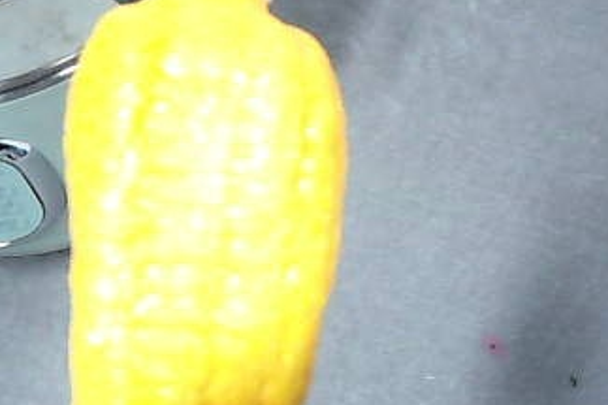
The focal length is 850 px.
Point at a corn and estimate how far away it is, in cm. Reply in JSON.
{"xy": [206, 123], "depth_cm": 10.6}
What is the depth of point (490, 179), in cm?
43.0
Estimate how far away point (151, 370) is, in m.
0.110
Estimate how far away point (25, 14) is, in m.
0.475
